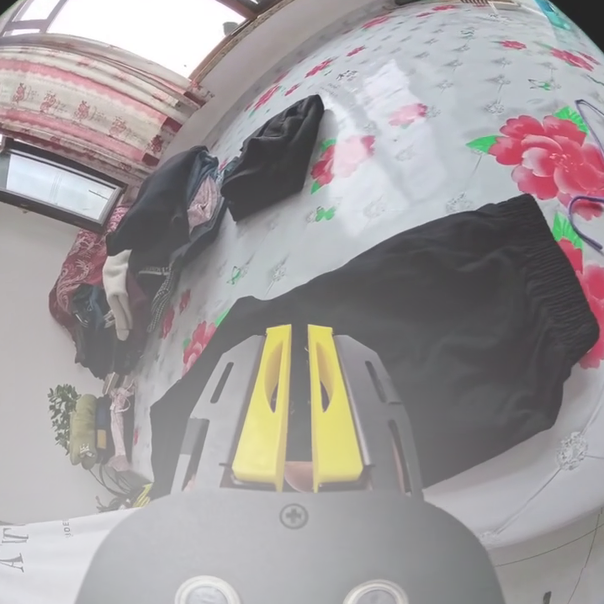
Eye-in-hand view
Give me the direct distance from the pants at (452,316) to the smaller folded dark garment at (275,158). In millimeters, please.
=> 423
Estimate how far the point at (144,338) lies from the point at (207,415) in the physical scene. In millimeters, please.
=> 993
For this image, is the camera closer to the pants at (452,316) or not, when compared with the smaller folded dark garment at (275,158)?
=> yes
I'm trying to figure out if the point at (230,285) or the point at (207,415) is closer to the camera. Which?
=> point at (207,415)
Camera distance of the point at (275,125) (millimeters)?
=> 497
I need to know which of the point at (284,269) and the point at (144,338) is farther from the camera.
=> point at (144,338)
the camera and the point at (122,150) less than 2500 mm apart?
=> yes
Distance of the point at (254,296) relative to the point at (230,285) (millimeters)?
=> 126
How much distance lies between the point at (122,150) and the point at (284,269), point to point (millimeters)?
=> 1727
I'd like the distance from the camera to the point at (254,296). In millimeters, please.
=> 397
